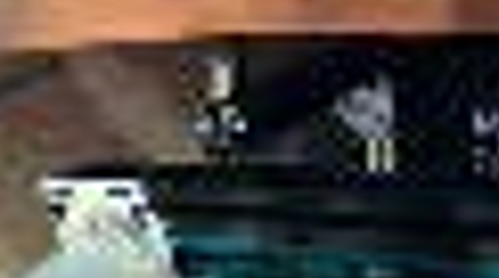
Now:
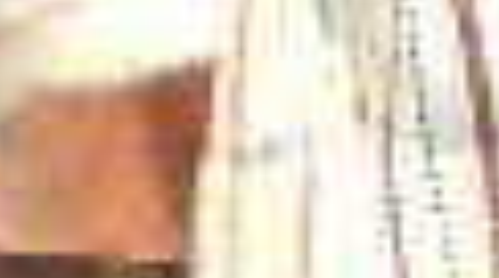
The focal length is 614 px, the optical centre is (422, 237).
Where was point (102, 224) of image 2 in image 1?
[192, 2]
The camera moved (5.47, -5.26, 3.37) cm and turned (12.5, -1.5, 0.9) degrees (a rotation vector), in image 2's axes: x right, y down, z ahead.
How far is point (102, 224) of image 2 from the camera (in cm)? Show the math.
In image 1: (192, 2)
Lens distortion: too large to triangulate
Estimated depth ≈ 32.6 cm
